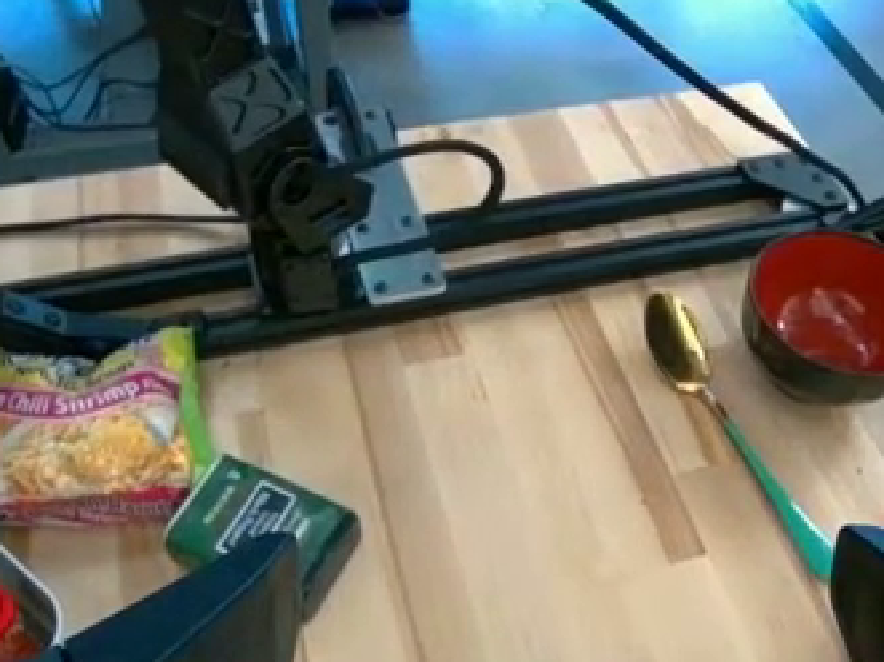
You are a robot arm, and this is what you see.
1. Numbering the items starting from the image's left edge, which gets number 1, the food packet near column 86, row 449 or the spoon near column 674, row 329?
The food packet
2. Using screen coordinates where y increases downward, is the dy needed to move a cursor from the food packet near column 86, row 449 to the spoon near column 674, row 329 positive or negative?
Negative
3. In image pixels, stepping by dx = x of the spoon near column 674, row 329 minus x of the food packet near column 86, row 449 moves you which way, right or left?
Right
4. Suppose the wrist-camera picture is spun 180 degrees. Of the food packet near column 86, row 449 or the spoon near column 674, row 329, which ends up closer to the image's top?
The food packet
